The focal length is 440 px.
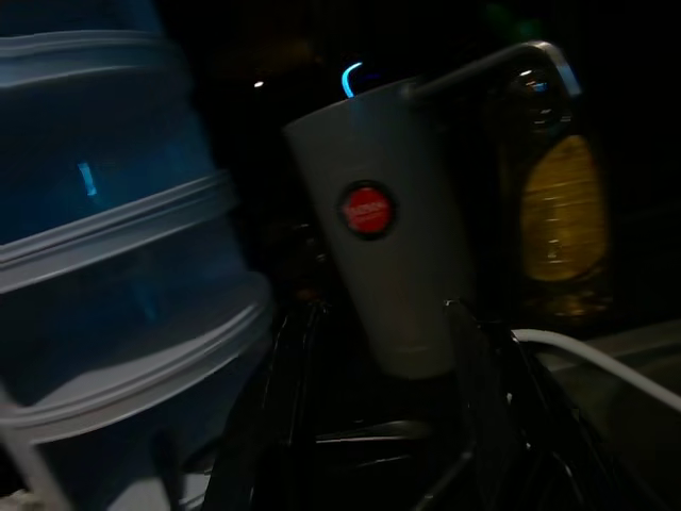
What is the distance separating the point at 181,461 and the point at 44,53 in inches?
11.37

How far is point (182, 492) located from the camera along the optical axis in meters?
0.306

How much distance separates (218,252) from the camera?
439 mm

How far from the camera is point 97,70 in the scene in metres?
0.249

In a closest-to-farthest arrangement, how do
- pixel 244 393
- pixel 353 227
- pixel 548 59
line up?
1. pixel 244 393
2. pixel 548 59
3. pixel 353 227

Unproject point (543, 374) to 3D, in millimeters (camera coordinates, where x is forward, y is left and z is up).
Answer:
(76, -34, -21)

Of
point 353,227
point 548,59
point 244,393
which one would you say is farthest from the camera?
point 353,227

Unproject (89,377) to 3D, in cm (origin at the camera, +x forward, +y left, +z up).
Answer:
(29.5, 18.1, -8.7)

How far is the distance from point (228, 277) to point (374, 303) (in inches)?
6.50

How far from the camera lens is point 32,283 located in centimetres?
25.2

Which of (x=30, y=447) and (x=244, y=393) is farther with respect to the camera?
(x=30, y=447)

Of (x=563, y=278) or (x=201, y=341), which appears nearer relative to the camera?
(x=201, y=341)

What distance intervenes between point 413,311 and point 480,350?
27.4 centimetres

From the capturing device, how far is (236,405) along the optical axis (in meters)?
0.073

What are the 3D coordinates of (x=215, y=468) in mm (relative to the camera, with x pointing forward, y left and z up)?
(64, 20, -32)

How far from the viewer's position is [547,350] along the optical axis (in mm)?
386

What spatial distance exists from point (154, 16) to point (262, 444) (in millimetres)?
446

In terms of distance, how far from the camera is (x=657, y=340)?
1.227 feet

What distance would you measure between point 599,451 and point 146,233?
0.271 m

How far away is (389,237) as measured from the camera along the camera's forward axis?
33.8 cm

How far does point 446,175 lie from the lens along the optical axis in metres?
0.349

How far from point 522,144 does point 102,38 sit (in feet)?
1.067

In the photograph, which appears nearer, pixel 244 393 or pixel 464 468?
pixel 244 393
